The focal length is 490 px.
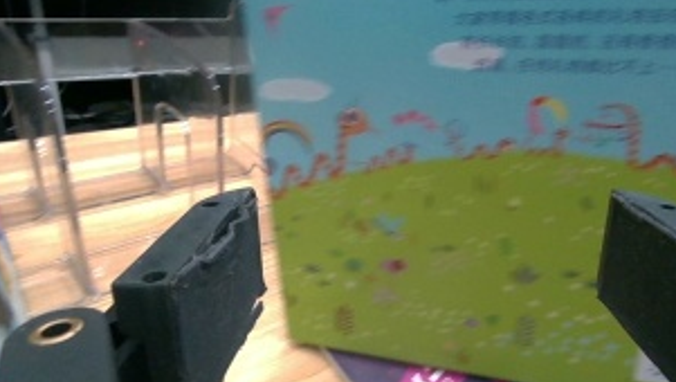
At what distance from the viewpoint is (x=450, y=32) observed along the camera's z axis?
0.175 m

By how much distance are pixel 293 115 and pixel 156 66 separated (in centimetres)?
19.3

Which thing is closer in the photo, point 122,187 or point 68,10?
point 122,187

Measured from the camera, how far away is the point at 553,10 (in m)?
0.158

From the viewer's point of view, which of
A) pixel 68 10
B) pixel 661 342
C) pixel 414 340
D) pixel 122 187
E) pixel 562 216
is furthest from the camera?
pixel 68 10

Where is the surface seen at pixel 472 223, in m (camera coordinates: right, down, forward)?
(0.057, 0.014, 0.201)

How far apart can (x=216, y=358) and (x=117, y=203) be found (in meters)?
0.333

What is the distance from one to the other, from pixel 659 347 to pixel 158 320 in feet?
0.262

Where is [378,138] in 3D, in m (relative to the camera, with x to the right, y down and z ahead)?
(0.017, -0.022, 0.203)

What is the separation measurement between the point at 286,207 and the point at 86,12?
183.1 centimetres

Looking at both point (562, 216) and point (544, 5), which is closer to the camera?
point (544, 5)

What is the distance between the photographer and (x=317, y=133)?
21.2 centimetres

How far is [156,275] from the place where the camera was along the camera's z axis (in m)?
0.071

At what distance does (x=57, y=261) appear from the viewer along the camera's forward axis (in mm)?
319

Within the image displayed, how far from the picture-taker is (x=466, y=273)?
21.2 centimetres

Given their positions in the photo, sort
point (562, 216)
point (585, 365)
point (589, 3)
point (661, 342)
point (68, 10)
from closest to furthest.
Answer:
point (661, 342) < point (589, 3) < point (562, 216) < point (585, 365) < point (68, 10)

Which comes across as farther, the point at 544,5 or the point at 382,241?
the point at 382,241

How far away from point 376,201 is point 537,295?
81mm

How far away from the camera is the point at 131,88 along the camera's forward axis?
2102 millimetres

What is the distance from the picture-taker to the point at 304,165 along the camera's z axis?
0.726 feet

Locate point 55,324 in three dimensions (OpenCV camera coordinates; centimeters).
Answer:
(-3.6, 1.7, 6.6)

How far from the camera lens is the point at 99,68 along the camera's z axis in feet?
1.199

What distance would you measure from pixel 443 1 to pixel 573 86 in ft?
0.181
